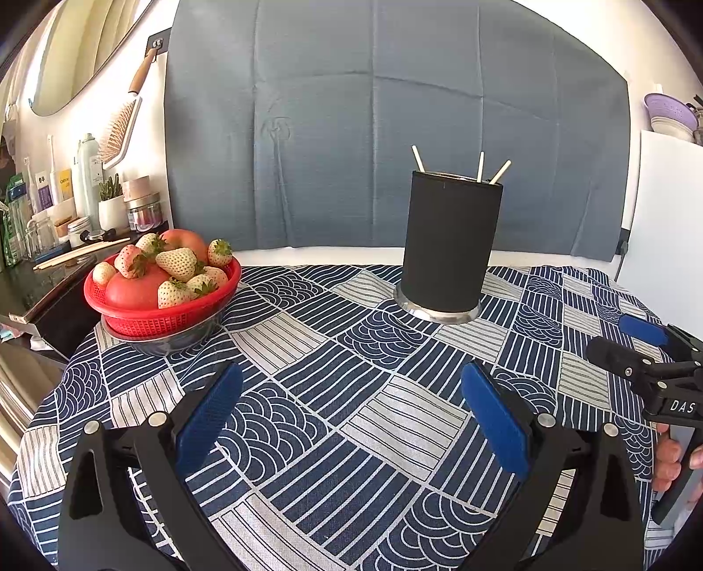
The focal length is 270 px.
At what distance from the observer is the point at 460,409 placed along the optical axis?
0.189m

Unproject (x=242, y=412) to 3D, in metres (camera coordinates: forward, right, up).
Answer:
(0.178, -0.083, -0.097)

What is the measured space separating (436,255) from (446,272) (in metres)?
0.022

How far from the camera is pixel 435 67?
1.111 ft

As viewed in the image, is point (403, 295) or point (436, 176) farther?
point (403, 295)

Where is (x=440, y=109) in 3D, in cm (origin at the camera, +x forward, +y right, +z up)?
(37.6, 15.3, 30.3)

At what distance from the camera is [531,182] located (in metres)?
0.443

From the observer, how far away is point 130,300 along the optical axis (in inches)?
6.64

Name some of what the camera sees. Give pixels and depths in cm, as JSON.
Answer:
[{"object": "holder", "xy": [448, 245], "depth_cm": 26.6}, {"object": "blue patterned cloth", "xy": [307, 396], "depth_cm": 20.0}]

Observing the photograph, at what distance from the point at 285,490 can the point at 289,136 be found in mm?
455

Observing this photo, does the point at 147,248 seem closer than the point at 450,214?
Yes

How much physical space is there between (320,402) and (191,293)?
14.0 cm

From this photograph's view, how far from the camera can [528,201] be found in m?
0.462

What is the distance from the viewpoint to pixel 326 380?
218 millimetres

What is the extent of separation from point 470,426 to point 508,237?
459 mm

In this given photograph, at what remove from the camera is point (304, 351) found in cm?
24.9

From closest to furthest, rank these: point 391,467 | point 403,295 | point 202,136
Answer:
point 391,467 → point 403,295 → point 202,136

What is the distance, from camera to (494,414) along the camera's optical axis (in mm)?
75
